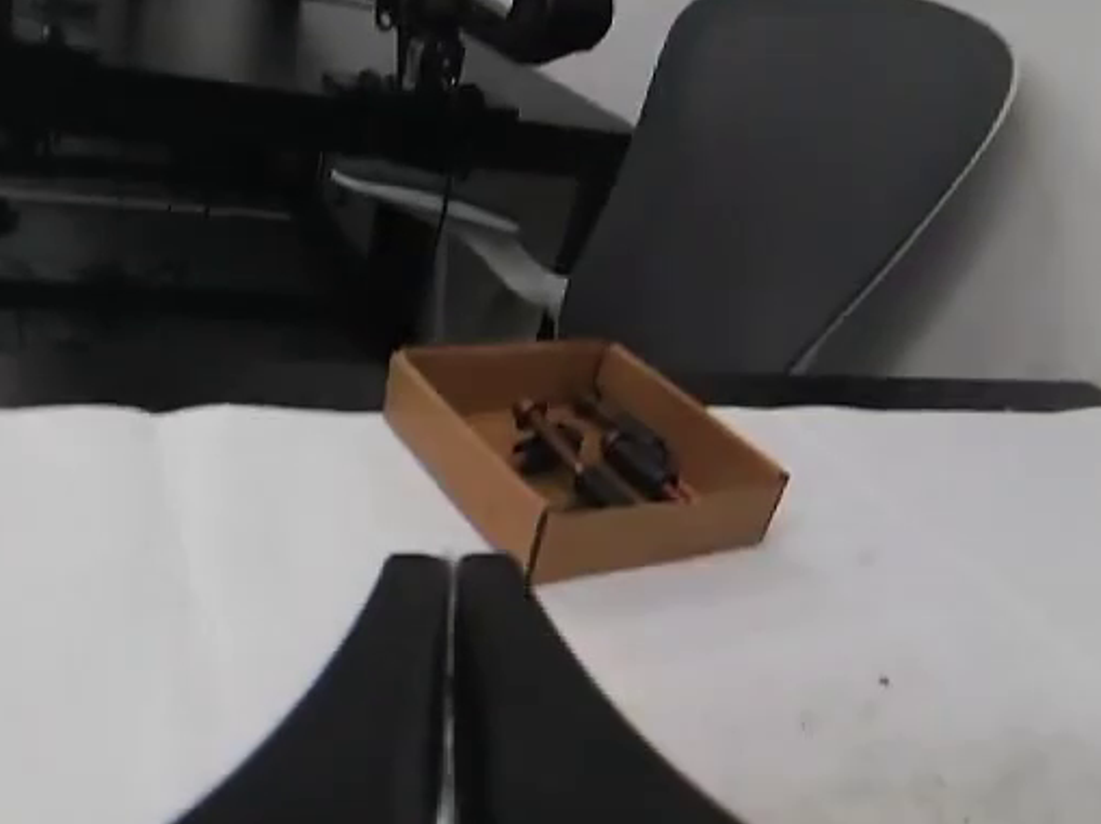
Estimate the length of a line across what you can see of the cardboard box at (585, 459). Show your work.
True size ≈ 17.1 cm
Endpoints: (427, 466), (759, 453)
Apparent size = √((759 − 427)² + (466 − 453)²) = 332 px
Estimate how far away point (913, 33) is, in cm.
101.6
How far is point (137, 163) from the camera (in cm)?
294.3
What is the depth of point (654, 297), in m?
1.215
